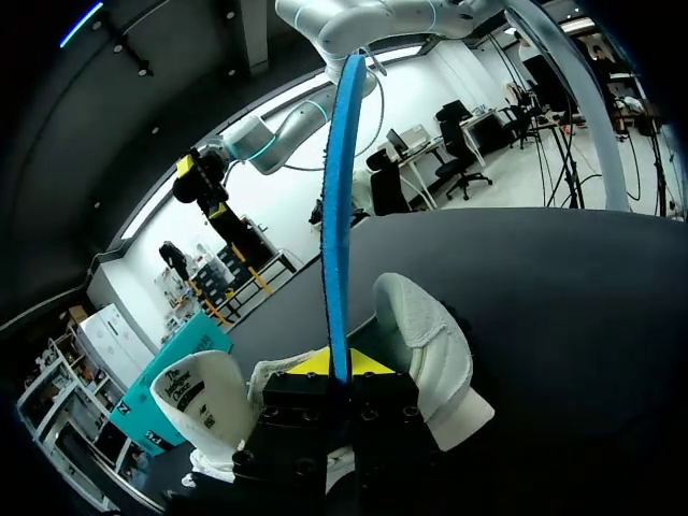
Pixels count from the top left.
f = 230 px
**Question:** What distance separates point <418, 88> from the camera? Tell me briefly.
**Answer:** About 3.02 m from the camera.

**Question:** In the actual world, point <257, 233> is how far from point <183, 237>? Tell me briefly.
**Answer:** Around 1.34 m, point to point.

**Question:** What depth would a depth sensor at the camera report for point <299, 186>? Tell me briefly.
**Answer:** I'd say 2.94 m.

**Question:** Depth estimate for point <257, 233>, please. Tell me briefly.
**Answer:** I'd estimate 2.52 m.

**Question:** Distance of point <387, 127> from the lens? Tell me briefly.
**Answer:** I'd estimate 3.07 m.

**Question:** does the camera sit more than 4.6 m from point <271, 280>
**Answer:** No

**Question:** How far away from the viewer does point <183, 237> sit? Tell me briefly.
**Answer:** Its depth is about 2.72 m.

